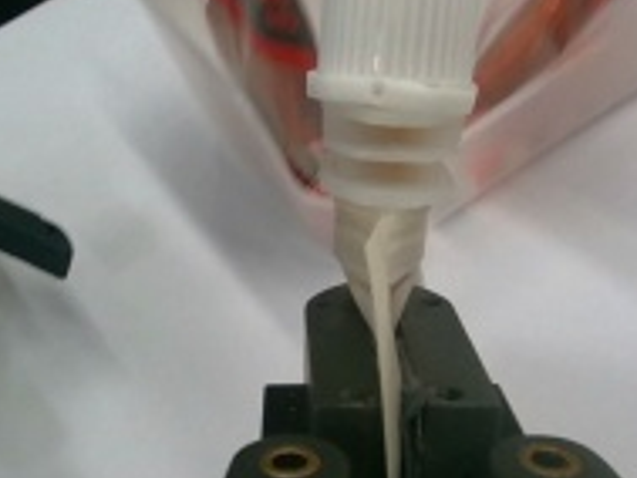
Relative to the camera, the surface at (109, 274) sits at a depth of 31 cm.
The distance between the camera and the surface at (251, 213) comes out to 32 cm.
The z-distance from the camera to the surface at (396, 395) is 8 cm.
